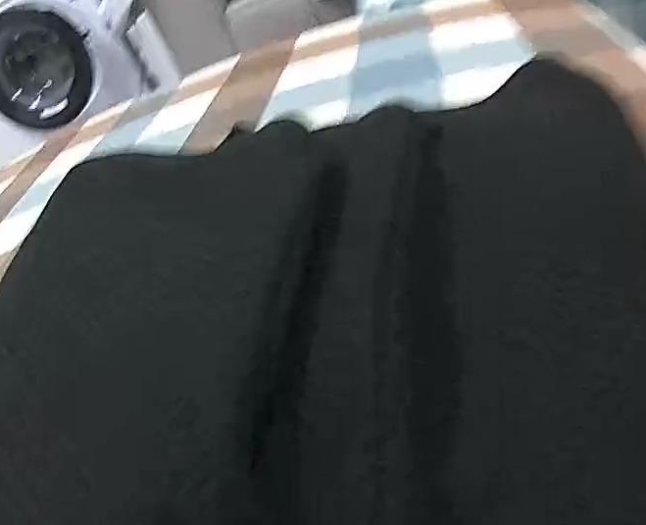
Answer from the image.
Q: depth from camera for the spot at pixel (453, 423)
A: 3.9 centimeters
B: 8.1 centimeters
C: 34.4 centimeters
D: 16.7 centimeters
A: D
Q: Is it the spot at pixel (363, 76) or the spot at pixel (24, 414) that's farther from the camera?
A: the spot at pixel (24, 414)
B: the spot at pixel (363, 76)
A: B
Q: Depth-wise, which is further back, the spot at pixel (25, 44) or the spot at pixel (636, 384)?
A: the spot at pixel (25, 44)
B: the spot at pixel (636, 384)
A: A
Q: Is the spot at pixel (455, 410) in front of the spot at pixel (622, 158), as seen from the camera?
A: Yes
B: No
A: A
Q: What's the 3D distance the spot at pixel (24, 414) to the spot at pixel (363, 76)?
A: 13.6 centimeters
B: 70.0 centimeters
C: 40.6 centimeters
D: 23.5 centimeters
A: C
